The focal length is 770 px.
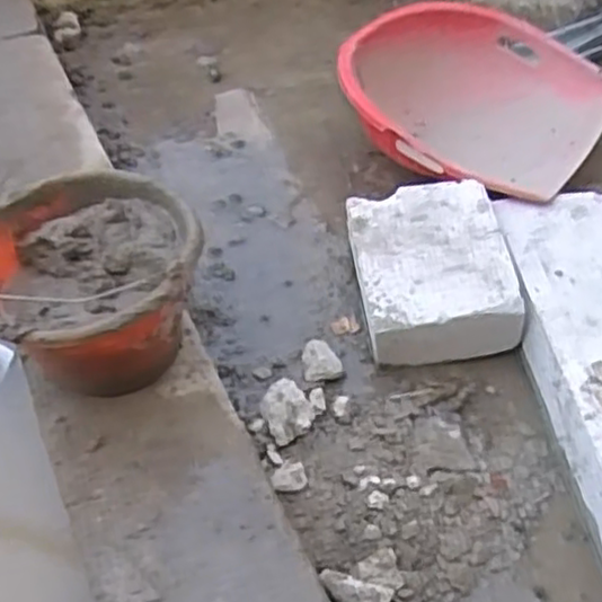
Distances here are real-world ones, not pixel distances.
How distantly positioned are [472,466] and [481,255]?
28.7 cm

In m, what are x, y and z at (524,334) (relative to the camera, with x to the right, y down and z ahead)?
(0.296, 0.044, 0.991)

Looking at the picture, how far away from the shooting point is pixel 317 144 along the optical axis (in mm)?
1456

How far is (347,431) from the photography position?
0.964m

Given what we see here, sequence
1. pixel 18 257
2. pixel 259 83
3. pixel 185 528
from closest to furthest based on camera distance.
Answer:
pixel 185 528 → pixel 18 257 → pixel 259 83

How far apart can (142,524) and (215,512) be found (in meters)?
0.073

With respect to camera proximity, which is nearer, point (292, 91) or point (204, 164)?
point (204, 164)

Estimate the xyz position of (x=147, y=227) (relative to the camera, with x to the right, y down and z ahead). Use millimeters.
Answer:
(-169, -79, 897)

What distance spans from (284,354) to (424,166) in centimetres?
37.6

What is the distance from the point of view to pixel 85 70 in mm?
1563

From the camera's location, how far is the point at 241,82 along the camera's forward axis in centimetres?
153.2

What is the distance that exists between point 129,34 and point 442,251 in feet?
3.168

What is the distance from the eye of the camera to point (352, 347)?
1074 millimetres

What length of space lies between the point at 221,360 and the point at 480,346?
0.352 meters

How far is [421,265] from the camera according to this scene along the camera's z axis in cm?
102.0

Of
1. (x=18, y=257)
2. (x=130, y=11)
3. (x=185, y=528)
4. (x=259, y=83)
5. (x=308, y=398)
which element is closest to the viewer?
(x=185, y=528)

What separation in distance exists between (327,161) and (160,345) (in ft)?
2.150

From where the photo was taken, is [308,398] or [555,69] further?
[555,69]

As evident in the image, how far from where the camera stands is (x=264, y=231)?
1253 millimetres

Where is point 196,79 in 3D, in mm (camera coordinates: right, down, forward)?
(-195, -422, 1575)

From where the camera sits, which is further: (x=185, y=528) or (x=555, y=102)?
(x=555, y=102)

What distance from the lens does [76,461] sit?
0.844 m

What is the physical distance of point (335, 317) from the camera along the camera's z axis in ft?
3.635
